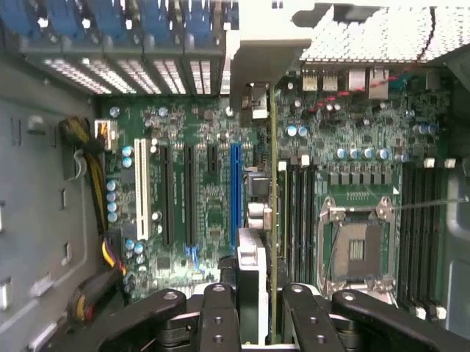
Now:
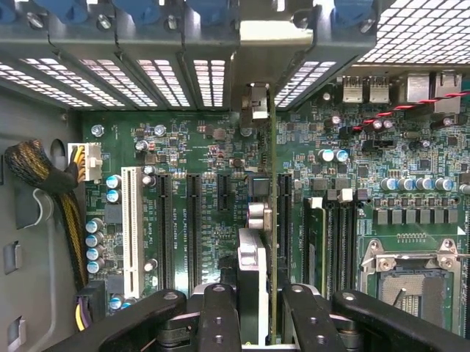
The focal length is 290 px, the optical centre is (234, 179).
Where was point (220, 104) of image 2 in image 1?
[209, 92]
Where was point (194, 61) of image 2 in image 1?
[191, 63]
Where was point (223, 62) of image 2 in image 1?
[209, 61]
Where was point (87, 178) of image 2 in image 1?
[109, 147]
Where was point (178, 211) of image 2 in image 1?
[177, 175]
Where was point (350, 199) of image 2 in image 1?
[308, 164]
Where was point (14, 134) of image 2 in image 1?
[61, 112]
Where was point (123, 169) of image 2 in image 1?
[135, 141]
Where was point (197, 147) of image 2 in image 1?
[192, 125]
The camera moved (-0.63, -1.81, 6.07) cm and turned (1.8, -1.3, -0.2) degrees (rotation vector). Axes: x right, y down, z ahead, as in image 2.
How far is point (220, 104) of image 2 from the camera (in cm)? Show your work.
In image 1: (209, 92)
Lens distortion: small
Corrected for the turn = (209, 92) rotated by (-1.8, 1.3, 0.2) degrees = (216, 102)
Disparity in x = 216 - 220 = -4 px, too small to triangulate
Depth ≈ 17.9 cm
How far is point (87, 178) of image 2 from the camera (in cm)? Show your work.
In image 1: (109, 147)
Lens distortion: small
Corrected for the turn = (109, 147) rotated by (-1.8, 1.3, 0.2) degrees = (117, 156)
Disparity in x = 117 - 87 = 30 px
Pixels from centre = 117 - 234 = -117 px
Depth = (focal length * move right - pixels from centre * move ahead) / disparity = (290 * (-0.63) - (-117) * 6.07) / 30 = (-182.7 - (-710.19)) / 30 = 527.49 / 30 = 17.6 cm
